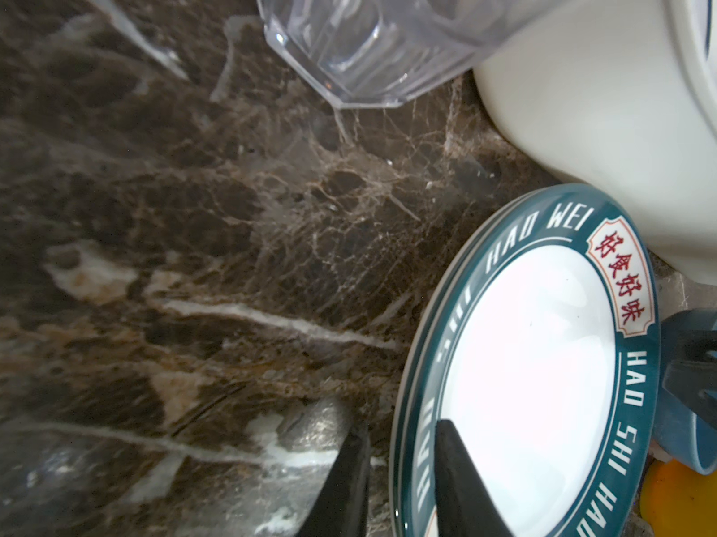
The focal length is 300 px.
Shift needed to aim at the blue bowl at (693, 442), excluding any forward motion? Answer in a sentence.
Correction is 198 millimetres right and 100 millimetres down.
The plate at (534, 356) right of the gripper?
Yes
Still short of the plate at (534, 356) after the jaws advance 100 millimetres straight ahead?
No
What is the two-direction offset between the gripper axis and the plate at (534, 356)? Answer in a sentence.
Move the gripper 71 millimetres right and 21 millimetres down.
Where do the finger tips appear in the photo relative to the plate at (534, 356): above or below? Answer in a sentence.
In the photo, the finger tips are below the plate at (534, 356).
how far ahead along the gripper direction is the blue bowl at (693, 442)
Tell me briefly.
68 millimetres forward.
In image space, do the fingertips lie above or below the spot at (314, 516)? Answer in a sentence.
The fingertips appear above the spot at (314, 516) in the 2D image.
